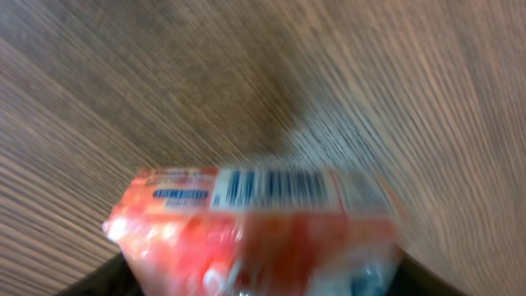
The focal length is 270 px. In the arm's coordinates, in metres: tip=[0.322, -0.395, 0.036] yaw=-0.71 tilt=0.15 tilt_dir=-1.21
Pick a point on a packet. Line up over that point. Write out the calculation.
Packet: pixel (222, 231)
Where the gripper would land: (251, 172)
Offset right in the picture ~ -0.012 m
Offset up in the picture ~ 0.021 m (measured in the arm's xy plane; from this camera angle, the point appears below the landing spot)
Picture right, in the arm's axes = (cos(yaw), sin(yaw)) = (cos(-0.71), sin(-0.71)) = (0.758, -0.652)
Picture up, in the arm's axes = (-sin(yaw), cos(yaw)) = (0.652, 0.758)
Move = offset right * picture right + offset up * picture up = -0.012 * (0.758, -0.652) + 0.021 * (0.652, 0.758) = (0.005, 0.024) m
New position = tip + move = (0.322, -0.395) + (0.005, 0.024) = (0.327, -0.371) m
Length of the move = sqrt(0.005**2 + 0.024**2) = 0.025 m
Lined up before the move (within 0.02 m)? 0.025 >= 0.02, so no
